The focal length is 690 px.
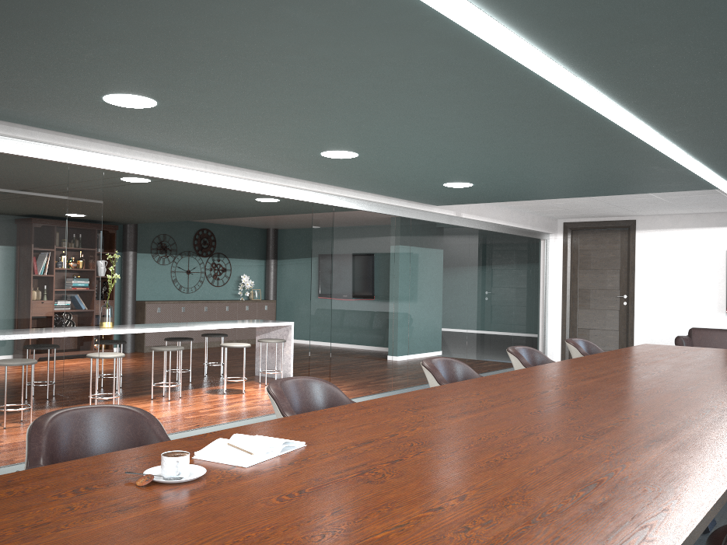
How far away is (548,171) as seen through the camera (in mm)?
5073

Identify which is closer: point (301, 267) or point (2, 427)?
point (2, 427)

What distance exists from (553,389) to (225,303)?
32.0 feet

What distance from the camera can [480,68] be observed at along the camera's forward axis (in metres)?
2.71

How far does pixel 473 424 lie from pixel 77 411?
4.26 ft

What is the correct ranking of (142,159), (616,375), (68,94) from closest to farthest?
(68,94) < (616,375) < (142,159)

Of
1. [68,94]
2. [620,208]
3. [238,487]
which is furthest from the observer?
[620,208]

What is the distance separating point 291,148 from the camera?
4.43 metres

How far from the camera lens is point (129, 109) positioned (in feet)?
11.4

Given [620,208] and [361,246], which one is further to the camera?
[620,208]

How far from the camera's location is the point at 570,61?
260 cm

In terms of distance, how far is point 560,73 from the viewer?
2.70 metres

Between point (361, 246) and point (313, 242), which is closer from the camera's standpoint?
point (313, 242)

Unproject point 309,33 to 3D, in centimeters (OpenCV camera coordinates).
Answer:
(-18, -82, 236)

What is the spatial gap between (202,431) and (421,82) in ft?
10.6

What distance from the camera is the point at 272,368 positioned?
846 cm

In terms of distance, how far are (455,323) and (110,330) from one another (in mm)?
3793

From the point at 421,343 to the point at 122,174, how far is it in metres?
3.51

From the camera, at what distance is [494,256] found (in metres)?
8.82

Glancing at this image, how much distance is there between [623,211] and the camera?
29.7 ft

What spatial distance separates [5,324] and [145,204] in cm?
418

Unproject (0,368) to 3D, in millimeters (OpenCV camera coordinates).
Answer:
(-2061, 543, 3914)

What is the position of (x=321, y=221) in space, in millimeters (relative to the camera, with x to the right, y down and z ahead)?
(-373, -456, 6136)
